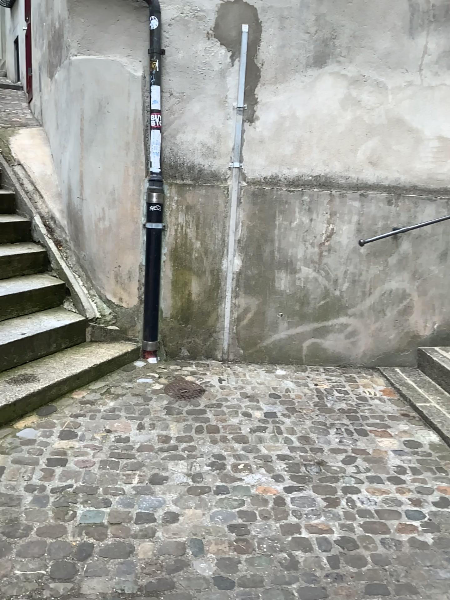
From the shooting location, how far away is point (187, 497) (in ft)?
7.37

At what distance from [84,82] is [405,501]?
3210 millimetres

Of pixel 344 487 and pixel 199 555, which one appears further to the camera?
pixel 344 487

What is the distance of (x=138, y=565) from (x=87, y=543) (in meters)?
0.23

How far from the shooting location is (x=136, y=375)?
10.9ft

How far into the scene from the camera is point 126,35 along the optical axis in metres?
3.33

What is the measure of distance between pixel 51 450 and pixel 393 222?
8.82 feet

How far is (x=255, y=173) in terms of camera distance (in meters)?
3.52

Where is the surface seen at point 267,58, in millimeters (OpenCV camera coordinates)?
(293, -1599, 3410)

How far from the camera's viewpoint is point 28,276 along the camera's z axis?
3.67 metres

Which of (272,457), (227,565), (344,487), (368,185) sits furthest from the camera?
(368,185)

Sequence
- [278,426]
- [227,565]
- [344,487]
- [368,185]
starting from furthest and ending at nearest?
[368,185] → [278,426] → [344,487] → [227,565]

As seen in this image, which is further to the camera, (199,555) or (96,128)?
(96,128)

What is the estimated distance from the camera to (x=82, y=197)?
356 cm

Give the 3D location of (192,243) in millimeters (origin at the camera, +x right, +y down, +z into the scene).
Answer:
(-226, -352, 3551)

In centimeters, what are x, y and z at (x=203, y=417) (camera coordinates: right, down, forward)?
(-12, 72, 290)

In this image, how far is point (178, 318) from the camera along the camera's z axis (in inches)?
143

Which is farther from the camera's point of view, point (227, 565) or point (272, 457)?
point (272, 457)

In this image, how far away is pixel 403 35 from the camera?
3.44 metres

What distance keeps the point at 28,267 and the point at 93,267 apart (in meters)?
0.52

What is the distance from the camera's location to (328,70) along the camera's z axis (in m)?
3.45

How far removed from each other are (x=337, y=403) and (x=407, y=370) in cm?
81

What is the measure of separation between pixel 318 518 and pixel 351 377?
60.0 inches
